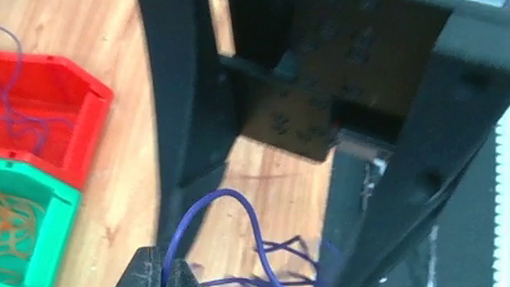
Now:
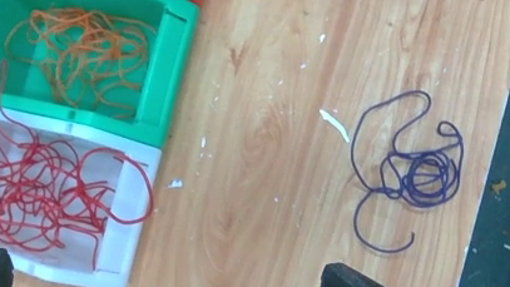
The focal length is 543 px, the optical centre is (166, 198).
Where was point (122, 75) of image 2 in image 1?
[11, 245]
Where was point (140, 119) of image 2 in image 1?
[28, 285]
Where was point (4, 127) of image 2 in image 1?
out of view
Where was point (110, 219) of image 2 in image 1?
out of view
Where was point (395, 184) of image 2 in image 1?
out of view
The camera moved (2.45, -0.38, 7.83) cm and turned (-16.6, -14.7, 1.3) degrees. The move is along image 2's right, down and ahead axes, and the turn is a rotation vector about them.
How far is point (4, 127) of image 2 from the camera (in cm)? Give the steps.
Same point in image 1: out of view, so can't triangulate
Depth by eye ~ 47.7 cm
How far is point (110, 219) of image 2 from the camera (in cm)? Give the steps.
Same point in image 1: out of view, so can't triangulate
Depth by eye ~ 42.9 cm
